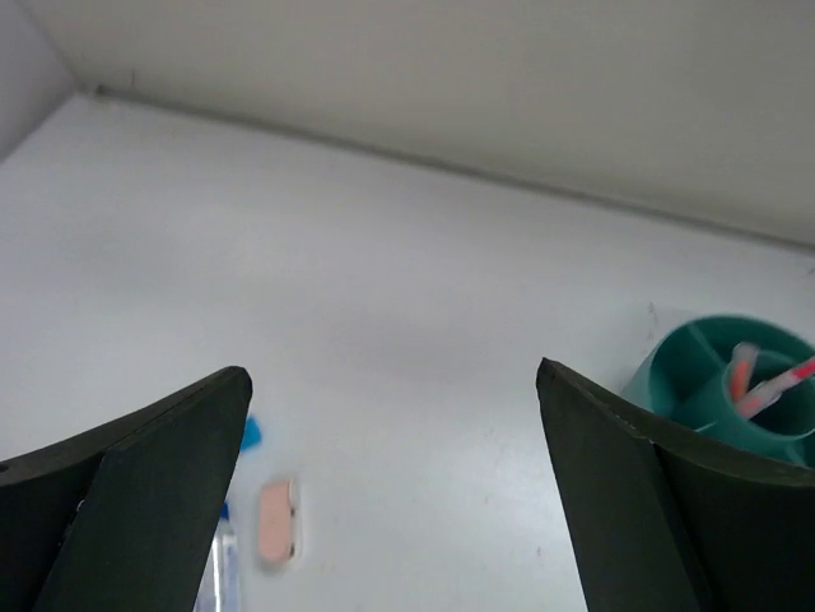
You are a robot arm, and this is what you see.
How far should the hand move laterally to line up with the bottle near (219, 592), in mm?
143 millimetres to the left to line up with the bottle near (219, 592).
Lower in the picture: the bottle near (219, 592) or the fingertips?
The bottle near (219, 592) is lower in the picture.
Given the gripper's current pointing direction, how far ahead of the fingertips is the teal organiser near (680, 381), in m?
Estimated 0.129 metres.
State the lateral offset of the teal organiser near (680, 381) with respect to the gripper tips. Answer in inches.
I'd say 8.7 inches to the right.
